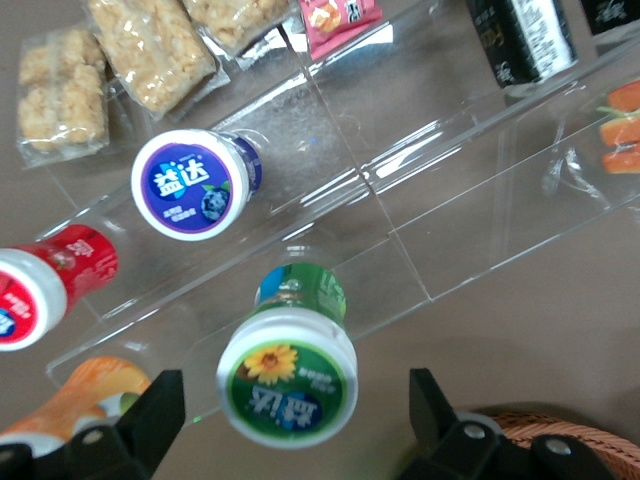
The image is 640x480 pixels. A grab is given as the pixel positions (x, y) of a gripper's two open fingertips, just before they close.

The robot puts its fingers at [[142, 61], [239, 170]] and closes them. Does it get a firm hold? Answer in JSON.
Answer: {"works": false, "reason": "finger_hits_object"}

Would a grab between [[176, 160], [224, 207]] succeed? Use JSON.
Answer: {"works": false, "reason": "too_narrow"}

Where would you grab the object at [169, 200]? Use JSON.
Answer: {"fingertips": [[176, 113], [232, 241]]}

